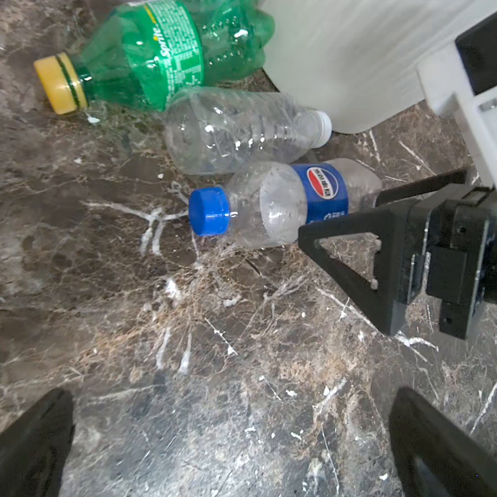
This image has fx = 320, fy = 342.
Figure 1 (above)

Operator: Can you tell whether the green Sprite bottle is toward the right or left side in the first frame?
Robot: left
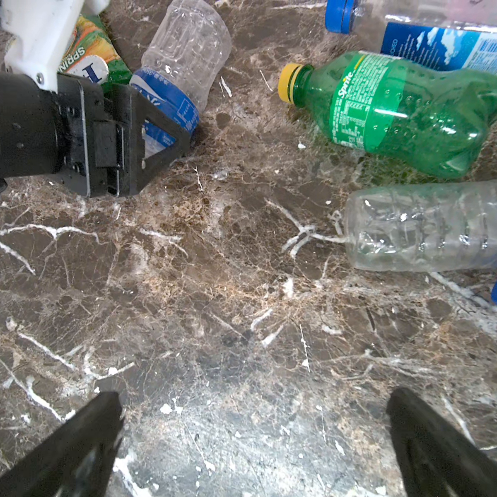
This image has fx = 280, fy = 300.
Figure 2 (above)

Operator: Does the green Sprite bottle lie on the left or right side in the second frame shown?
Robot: right
